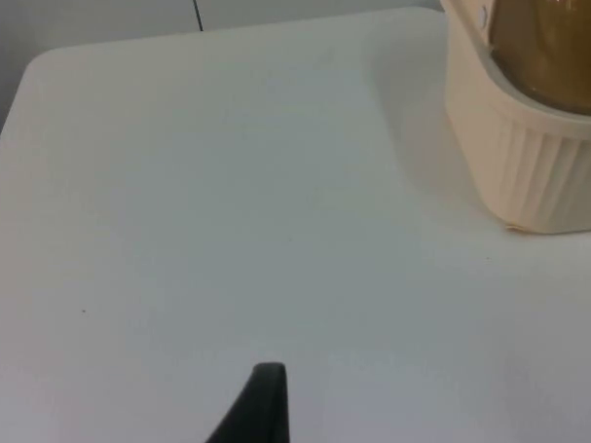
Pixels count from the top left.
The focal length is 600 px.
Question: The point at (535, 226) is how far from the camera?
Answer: The depth is 19.1 in.

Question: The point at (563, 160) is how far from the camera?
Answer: The depth is 16.7 in.

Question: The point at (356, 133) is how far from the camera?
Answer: The depth is 23.6 in.

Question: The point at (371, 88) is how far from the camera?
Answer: The depth is 25.5 in.

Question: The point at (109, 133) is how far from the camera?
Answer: The depth is 24.9 in.

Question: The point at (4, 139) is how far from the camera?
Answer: The depth is 25.3 in.

